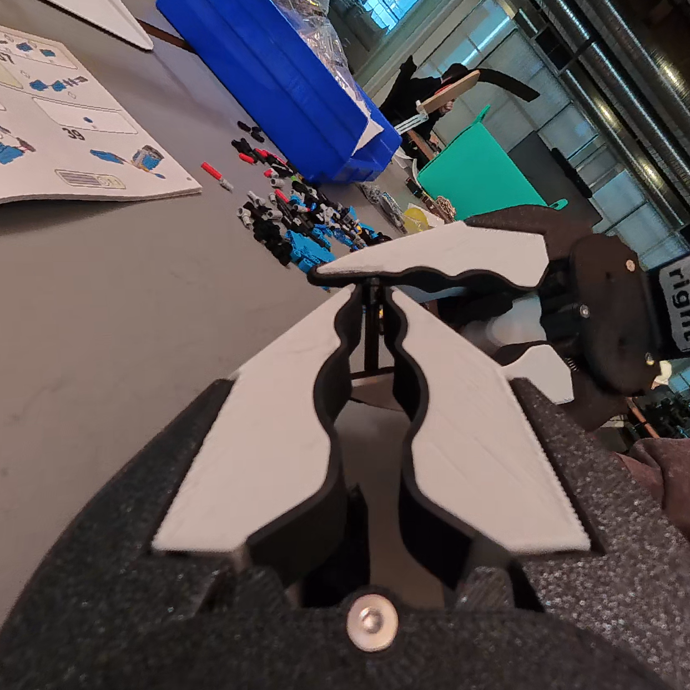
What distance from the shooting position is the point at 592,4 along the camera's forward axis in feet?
13.80

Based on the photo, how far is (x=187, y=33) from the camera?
0.52m

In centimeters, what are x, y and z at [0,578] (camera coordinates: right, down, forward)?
(-8.8, 6.0, 12.5)

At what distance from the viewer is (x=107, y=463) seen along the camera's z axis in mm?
163

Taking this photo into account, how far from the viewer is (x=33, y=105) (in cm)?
24.4

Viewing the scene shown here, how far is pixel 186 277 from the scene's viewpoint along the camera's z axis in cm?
25.8

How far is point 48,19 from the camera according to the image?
321mm

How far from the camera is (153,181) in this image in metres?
0.29

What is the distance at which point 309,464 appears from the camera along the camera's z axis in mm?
77

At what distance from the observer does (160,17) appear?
50.5cm

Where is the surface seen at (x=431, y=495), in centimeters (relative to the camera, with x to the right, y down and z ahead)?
(1.4, 2.4, 7.1)

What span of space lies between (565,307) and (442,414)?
0.13m

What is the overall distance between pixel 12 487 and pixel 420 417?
0.12 m

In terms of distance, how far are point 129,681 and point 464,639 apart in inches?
1.41

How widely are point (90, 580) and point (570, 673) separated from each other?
0.06m

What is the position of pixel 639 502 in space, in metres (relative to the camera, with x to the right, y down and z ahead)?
(0.046, 0.025, 0.067)
